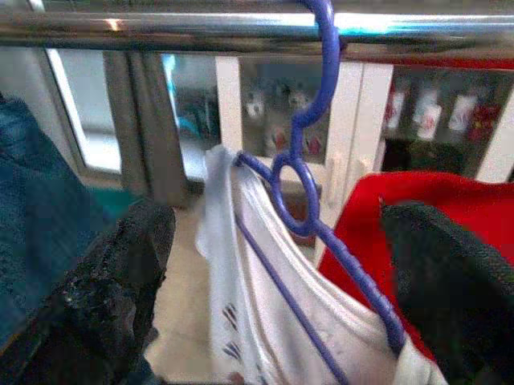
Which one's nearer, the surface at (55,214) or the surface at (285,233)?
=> surface at (285,233)
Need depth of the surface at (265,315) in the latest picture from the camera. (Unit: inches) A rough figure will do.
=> 11
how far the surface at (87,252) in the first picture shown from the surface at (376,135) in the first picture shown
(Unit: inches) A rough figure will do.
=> 33
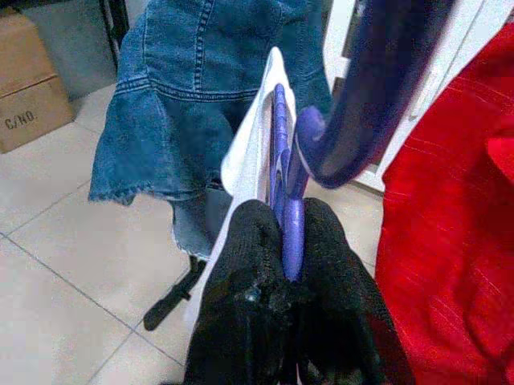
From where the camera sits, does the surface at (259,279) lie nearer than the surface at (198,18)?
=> yes
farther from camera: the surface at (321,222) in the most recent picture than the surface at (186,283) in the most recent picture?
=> no
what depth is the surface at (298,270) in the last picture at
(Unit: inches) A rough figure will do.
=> 3
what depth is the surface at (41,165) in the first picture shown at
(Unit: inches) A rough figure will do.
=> 11
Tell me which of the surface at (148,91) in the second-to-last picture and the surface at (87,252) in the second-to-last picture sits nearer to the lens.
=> surface at (87,252) in the second-to-last picture
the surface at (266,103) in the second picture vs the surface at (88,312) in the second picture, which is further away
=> surface at (88,312) in the second picture
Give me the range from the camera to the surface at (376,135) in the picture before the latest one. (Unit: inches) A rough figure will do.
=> 32
